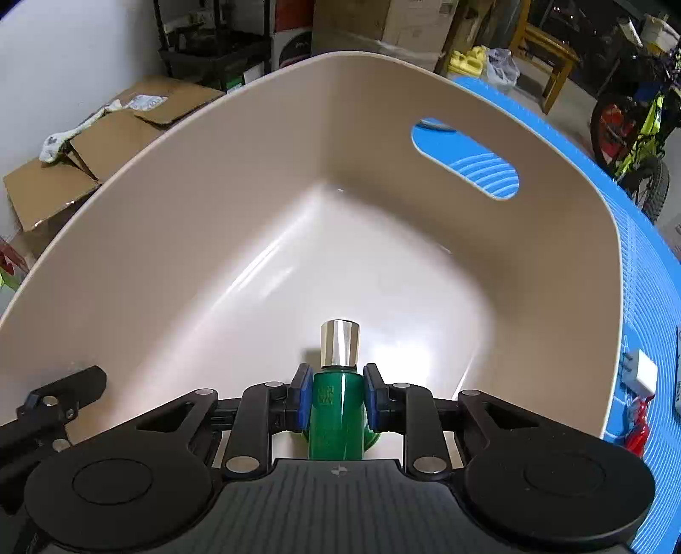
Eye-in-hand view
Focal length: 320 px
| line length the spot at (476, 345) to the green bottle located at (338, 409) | 13.4 cm |
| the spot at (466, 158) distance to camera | 30.2 cm |
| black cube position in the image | no black cube visible |
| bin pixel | (169, 204) |
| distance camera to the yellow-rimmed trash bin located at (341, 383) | not in frame |
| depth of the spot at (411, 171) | 21.9 cm |
